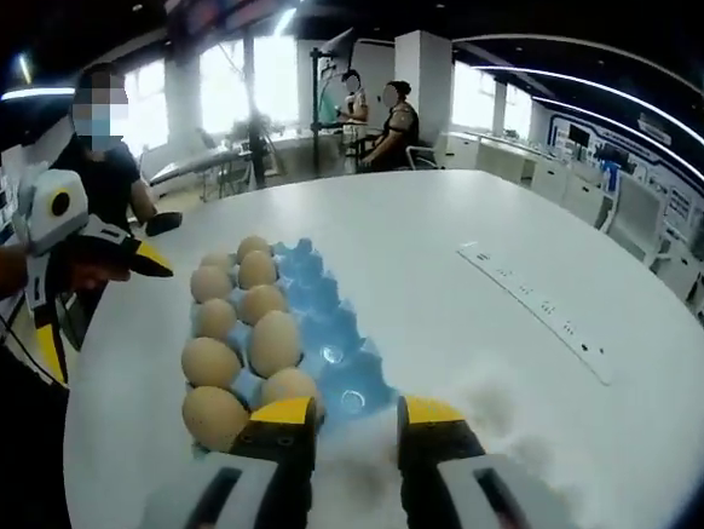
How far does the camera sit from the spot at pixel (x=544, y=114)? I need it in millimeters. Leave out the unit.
4256
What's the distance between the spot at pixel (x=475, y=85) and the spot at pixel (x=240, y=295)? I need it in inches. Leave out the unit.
236.9
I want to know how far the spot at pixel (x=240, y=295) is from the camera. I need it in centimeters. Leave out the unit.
21.7
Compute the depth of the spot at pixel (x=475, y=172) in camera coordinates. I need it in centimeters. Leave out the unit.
87.4
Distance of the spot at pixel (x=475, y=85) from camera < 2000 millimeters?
No.
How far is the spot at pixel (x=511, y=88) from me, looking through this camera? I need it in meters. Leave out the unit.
4.102
